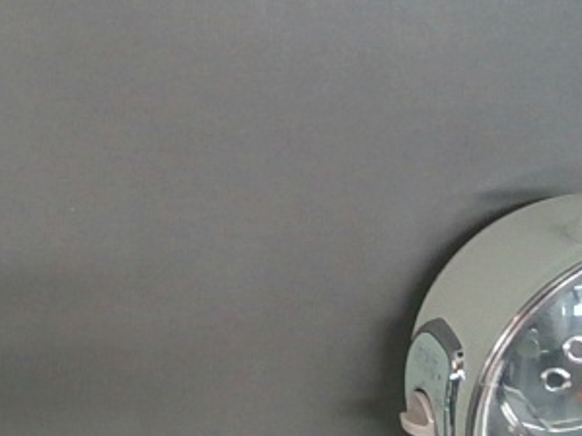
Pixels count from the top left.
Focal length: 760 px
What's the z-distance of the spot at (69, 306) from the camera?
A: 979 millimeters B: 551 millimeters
B
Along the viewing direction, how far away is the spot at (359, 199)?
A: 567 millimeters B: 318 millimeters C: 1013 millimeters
A
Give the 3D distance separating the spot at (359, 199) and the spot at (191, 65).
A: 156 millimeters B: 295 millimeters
A
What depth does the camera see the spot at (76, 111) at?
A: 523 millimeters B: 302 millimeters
A
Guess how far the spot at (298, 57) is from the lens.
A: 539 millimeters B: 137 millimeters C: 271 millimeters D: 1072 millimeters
A
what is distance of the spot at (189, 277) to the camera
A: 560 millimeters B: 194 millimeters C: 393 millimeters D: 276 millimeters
A
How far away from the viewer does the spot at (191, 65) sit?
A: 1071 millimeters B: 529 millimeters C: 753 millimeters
B
